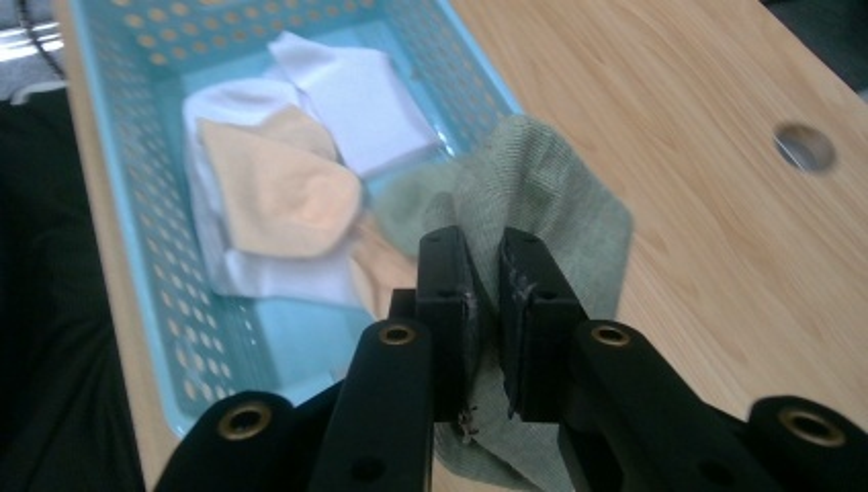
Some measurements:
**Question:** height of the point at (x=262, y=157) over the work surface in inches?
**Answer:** 1.1 inches.

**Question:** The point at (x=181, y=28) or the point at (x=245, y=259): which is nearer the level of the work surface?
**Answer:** The point at (x=245, y=259).

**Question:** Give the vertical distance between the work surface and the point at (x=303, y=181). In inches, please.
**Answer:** 0.7 inches.

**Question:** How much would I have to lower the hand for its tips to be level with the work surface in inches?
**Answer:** 6.7 inches.

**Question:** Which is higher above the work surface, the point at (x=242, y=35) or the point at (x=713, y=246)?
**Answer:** The point at (x=242, y=35).

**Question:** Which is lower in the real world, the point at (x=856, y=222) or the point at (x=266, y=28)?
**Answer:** The point at (x=856, y=222).

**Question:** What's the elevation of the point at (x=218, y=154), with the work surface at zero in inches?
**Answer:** 1.3 inches.

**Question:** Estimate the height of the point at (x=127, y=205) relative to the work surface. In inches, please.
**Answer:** 3.2 inches.

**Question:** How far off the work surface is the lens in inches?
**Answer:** 10.8 inches.

